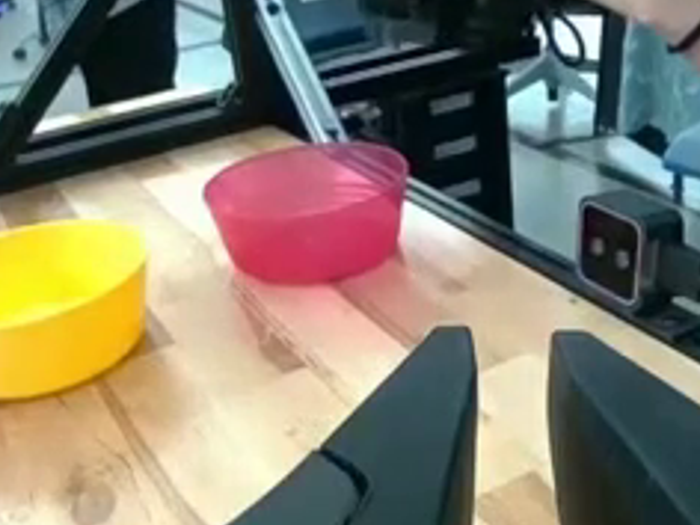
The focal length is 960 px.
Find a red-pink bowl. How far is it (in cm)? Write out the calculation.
Location: (295, 223)
Opposite edges: (216, 221), (402, 208)
Apparent size = sqrt((402 - 216)^2 + (221 - 208)^2) = 186 px
True size: about 10.5 cm
Distance from the camera = focal length * true size / apparent size = 960 * 10.5 / 186 = 54.2 cm
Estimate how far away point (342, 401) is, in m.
0.419
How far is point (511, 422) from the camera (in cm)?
39.2
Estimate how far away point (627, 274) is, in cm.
44.8
